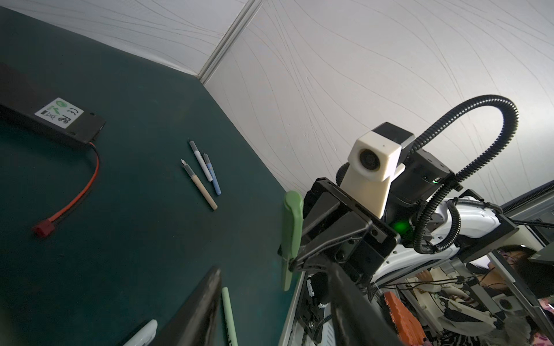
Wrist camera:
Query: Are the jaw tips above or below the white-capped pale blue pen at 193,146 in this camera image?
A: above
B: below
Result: B: below
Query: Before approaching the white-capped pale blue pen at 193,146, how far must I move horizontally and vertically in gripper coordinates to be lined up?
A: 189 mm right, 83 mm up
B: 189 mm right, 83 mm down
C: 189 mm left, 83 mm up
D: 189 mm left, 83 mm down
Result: D: 189 mm left, 83 mm down
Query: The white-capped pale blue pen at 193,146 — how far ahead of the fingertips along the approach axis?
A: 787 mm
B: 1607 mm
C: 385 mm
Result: C: 385 mm
